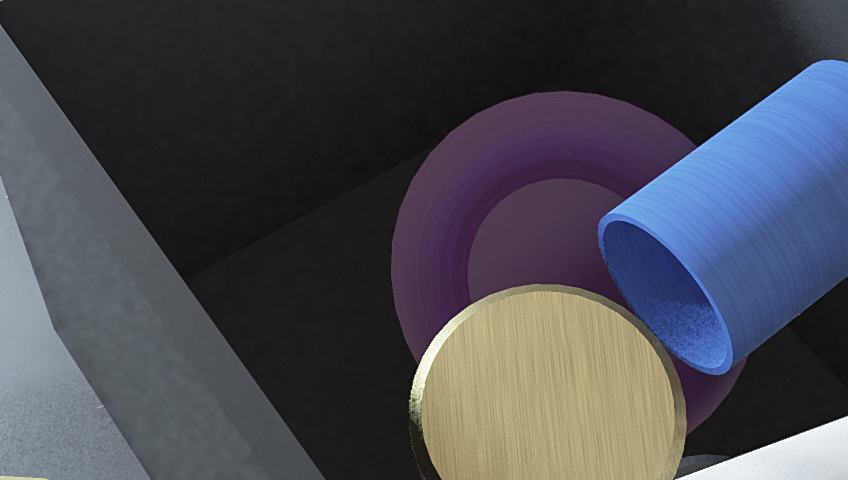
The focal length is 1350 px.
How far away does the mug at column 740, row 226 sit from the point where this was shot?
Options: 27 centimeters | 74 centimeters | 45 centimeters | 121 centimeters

45 centimeters

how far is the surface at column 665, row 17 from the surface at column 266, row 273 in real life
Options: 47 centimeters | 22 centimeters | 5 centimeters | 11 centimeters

22 centimeters

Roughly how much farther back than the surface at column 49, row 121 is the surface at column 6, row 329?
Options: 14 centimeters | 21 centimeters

21 centimeters

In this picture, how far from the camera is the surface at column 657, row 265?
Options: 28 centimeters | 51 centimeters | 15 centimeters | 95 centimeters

51 centimeters

